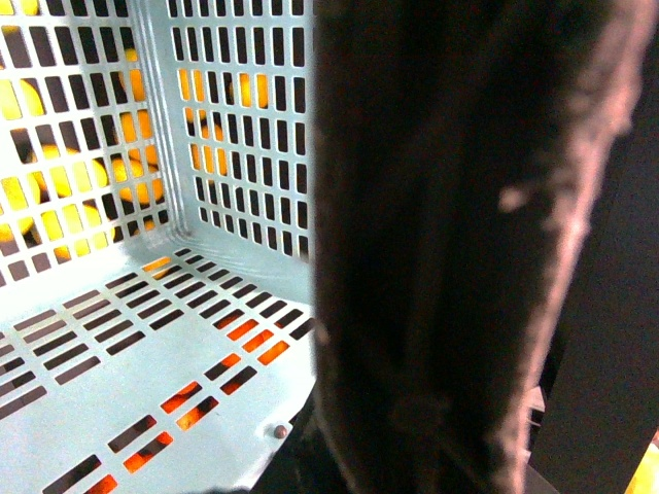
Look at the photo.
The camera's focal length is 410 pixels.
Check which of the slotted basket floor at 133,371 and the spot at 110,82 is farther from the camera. The spot at 110,82
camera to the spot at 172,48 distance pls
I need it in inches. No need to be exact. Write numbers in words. Eleven inches
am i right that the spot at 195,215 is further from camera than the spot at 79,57 Yes
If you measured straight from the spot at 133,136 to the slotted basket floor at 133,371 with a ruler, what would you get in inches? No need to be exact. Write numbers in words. Seven inches
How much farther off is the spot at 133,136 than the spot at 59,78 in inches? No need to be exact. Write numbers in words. Two inches
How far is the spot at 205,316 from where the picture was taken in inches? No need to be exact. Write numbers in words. Eleven inches
